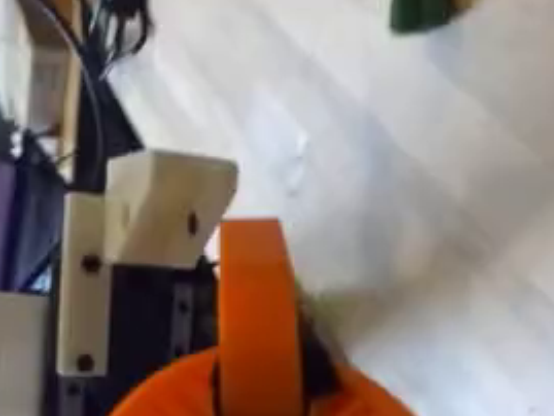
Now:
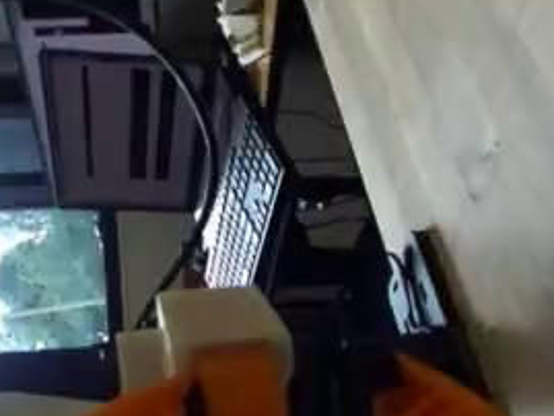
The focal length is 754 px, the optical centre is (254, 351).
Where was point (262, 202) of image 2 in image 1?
hidden
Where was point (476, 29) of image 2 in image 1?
[281, 63]
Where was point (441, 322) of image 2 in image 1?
hidden
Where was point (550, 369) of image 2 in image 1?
[373, 305]
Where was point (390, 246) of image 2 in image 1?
[217, 268]
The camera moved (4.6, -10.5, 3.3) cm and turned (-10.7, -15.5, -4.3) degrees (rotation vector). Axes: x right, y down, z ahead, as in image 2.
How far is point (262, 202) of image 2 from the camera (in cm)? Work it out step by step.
Match in image 1: hidden, so can't triangulate
Depth ≈ 86.6 cm
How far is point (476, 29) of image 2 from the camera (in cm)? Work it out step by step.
Match in image 1: (281, 63)
Lens distortion: small
Without the rotation = (281, 63) rotated by (10.7, 15.5, 4.3) degrees = (538, -124)
Shift in y = -124 - 29 = -153 px
Pixels from centre = -124 - 351 = -475 px
Depth = (focal length * move down - pixels from centre * move ahead) / shift = (754 * (-10.5) - (-475) * 3.3) / (-153) = (-7917 - (-1567.5)) / (-153) = -6349.5 / (-153) = 41.5 cm
